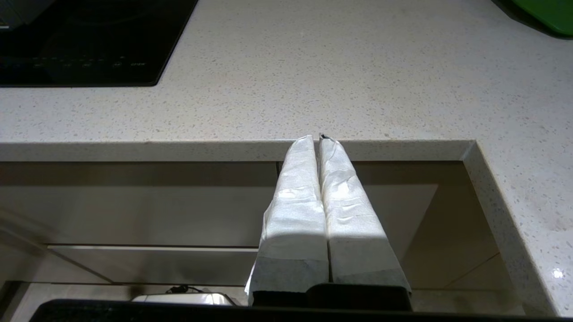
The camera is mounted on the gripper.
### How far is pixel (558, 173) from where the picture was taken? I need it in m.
I'd estimate 0.24 meters.

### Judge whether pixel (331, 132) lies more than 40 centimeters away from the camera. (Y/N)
N.

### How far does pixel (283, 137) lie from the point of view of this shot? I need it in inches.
Depth: 10 inches.

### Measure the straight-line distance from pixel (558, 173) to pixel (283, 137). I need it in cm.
Best guess: 24 centimeters.

